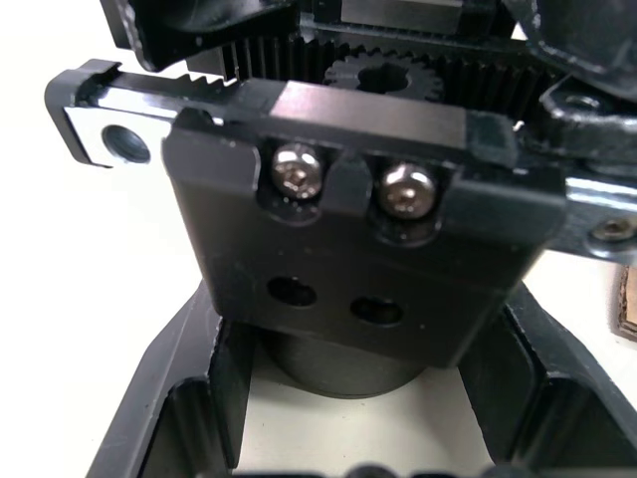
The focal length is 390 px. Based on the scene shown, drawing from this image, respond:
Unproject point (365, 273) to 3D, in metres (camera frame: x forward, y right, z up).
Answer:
(0.047, 0.005, -0.004)

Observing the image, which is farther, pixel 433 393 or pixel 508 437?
pixel 433 393

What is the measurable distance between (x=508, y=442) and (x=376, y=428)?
0.027m

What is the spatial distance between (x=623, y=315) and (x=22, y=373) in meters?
0.141

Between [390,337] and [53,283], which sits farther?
[53,283]

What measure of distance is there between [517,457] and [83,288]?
0.329ft

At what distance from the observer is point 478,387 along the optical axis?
7.2 centimetres

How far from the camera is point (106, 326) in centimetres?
9.1

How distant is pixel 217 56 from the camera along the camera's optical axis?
6.0 cm

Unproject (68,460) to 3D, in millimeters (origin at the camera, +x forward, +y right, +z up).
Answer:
(75, -49, -43)

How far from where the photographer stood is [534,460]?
0.204 feet

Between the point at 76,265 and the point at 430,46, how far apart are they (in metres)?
0.097

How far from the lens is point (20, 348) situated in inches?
3.46

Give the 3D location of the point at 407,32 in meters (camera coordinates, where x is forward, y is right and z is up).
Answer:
(0.060, 0.013, 0.031)

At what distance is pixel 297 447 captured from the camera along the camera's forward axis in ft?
0.263

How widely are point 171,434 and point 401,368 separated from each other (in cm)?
4.5

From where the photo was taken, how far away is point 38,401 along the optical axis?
0.081 m

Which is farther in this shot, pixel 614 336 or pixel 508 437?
pixel 614 336

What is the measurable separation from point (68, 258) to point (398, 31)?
96 mm

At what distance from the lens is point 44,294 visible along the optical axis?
96mm

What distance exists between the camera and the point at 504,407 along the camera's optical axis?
0.065m
